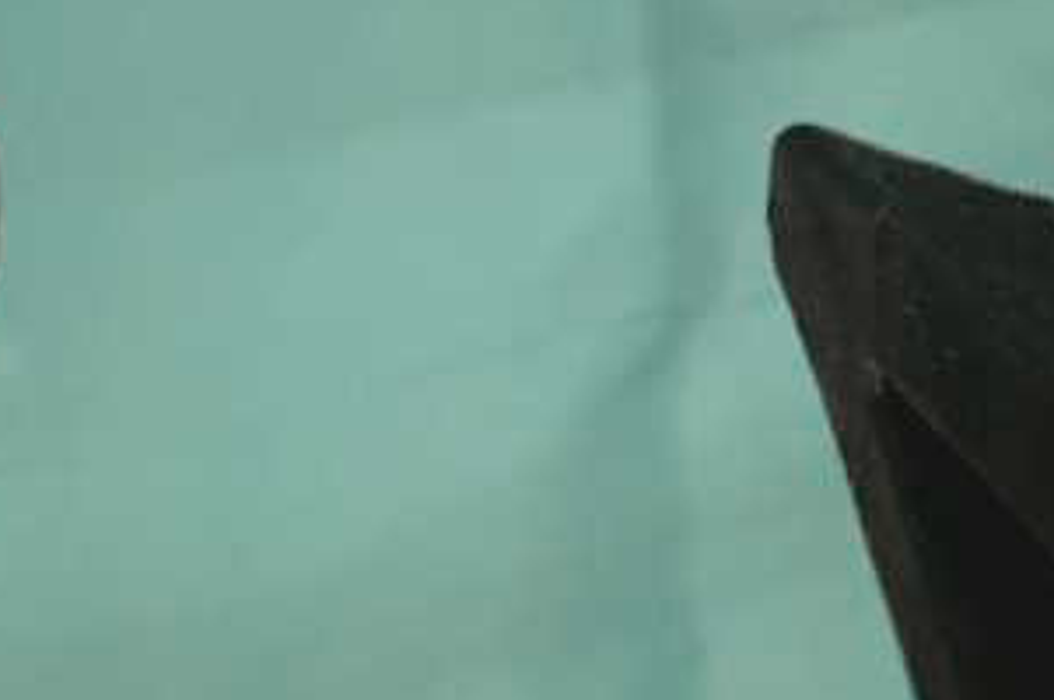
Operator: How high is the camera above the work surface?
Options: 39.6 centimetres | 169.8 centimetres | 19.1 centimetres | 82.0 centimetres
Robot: 39.6 centimetres
